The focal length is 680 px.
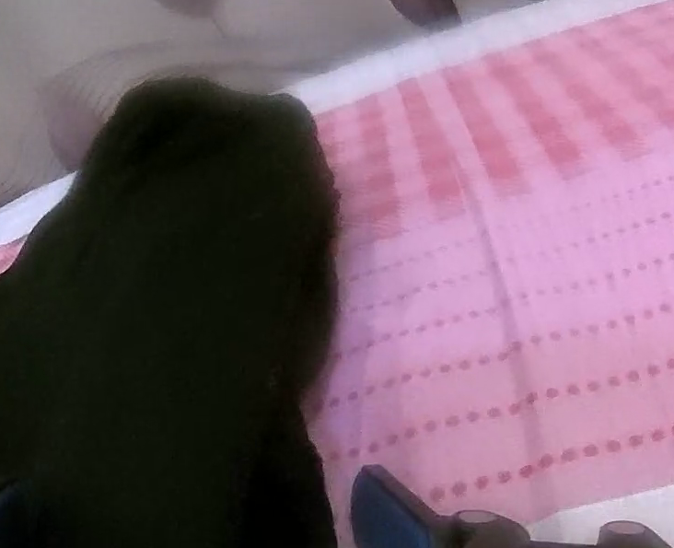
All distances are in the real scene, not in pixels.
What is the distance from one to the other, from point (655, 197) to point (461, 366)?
0.091 meters

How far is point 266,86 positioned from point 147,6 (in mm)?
100

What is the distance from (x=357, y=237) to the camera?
0.261m

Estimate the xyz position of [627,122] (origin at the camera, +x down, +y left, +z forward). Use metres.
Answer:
(-0.060, -0.118, 0.253)

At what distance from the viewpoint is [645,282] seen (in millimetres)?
178

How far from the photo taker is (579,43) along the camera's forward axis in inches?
13.24

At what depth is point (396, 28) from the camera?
0.441 meters

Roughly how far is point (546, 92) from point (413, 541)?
251 mm

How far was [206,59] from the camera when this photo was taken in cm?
46.1

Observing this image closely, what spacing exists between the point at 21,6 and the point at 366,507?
456mm

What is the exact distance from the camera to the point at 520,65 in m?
0.338

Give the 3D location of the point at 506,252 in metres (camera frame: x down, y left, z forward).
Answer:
(-0.007, -0.055, 0.216)

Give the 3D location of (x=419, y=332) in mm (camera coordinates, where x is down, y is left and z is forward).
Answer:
(17, -24, 201)

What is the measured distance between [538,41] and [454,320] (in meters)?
0.227

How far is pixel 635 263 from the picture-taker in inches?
7.34

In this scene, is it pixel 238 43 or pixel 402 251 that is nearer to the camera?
pixel 402 251

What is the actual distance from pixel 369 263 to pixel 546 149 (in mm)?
87

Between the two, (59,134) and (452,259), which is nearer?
(452,259)

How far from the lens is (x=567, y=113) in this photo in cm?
27.8

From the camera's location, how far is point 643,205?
0.207m

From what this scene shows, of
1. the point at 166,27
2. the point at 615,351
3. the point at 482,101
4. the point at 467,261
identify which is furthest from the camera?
the point at 166,27

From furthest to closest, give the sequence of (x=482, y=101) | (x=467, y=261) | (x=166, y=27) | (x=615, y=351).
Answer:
(x=166, y=27), (x=482, y=101), (x=467, y=261), (x=615, y=351)
